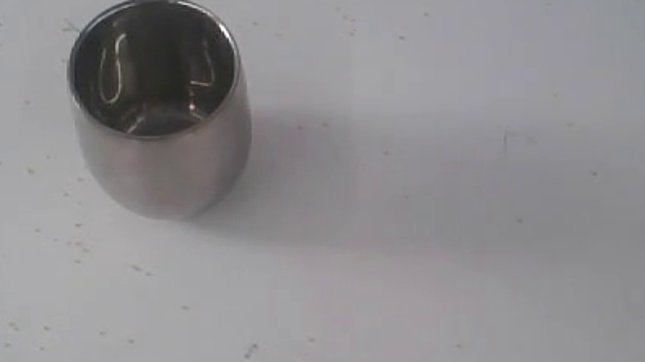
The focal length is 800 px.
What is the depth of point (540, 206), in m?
0.368
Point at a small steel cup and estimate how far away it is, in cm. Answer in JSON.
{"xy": [156, 77], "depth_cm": 35.3}
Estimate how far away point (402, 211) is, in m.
0.369
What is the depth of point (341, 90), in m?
0.398
